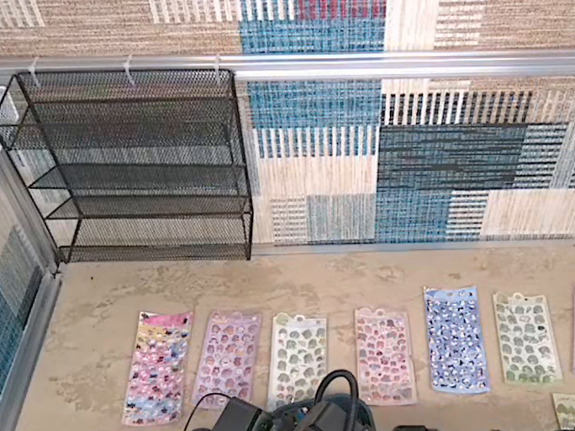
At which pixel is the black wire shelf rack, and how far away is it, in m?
(113, 165), 1.121 m
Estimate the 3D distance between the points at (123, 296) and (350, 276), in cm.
41.8
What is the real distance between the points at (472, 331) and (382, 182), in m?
0.31
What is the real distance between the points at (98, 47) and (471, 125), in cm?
60.2
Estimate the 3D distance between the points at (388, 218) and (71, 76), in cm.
59.5
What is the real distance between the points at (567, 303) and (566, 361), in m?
0.13
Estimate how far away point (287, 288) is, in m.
1.17
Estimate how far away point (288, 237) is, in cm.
125.2
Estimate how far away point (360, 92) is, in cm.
102.2
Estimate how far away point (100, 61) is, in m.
0.95
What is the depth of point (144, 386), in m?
1.03
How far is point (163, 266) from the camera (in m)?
1.21
